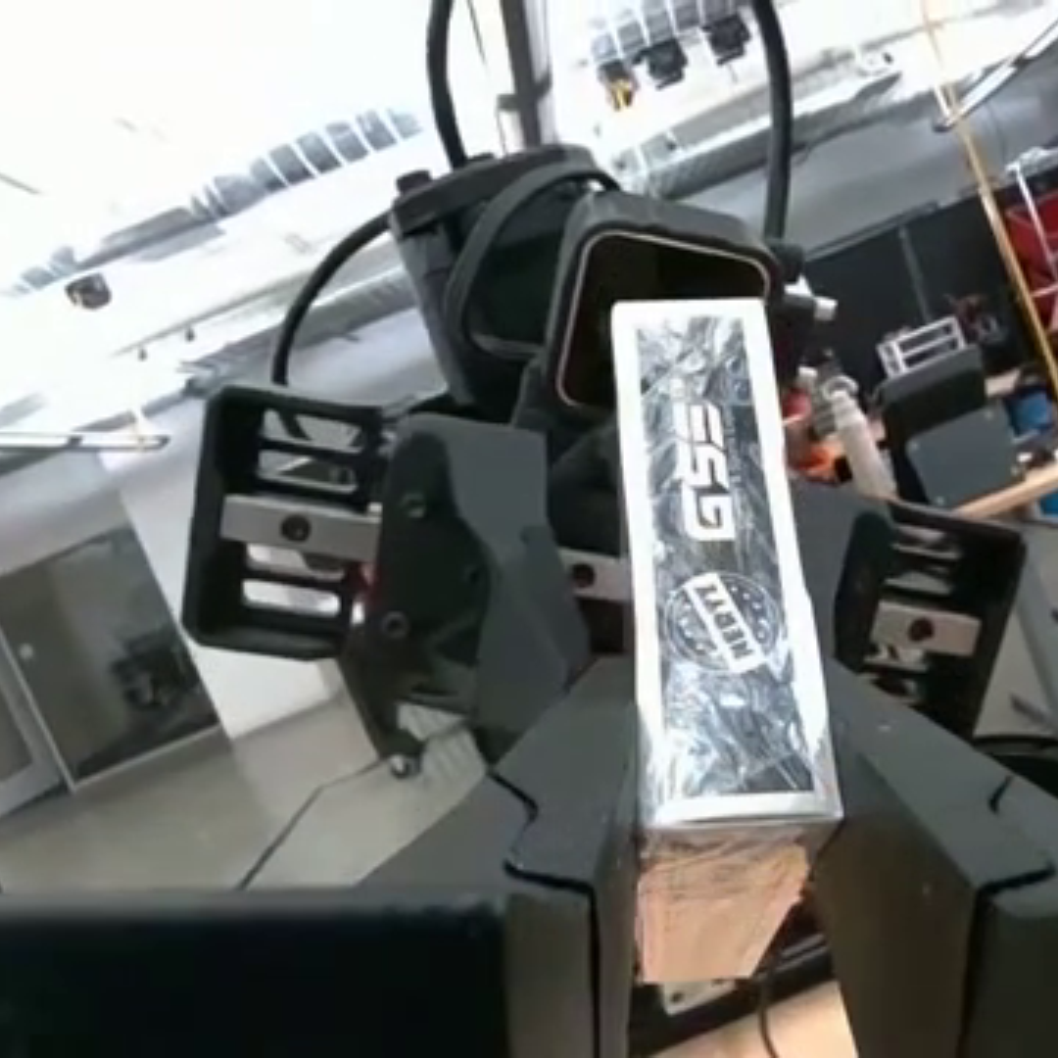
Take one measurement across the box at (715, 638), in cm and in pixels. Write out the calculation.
Physical size ≈ 1.8 cm
Edge pixels: (637, 642), (816, 635)
Apparent size = √((816 - 637)² + (642 - 635)²) = 179 px
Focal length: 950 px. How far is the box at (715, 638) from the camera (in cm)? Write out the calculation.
Distance from the camera = focal length × physical size / apparent size = 950 × 1.8 / 179 = 9.6 cm
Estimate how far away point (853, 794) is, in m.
0.079
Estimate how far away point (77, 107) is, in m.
3.489
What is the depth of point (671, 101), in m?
4.339
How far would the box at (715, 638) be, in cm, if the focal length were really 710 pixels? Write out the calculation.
Distance from the camera = focal length × physical size / apparent size = 710 × 1.8 / 179 = 7.1 cm
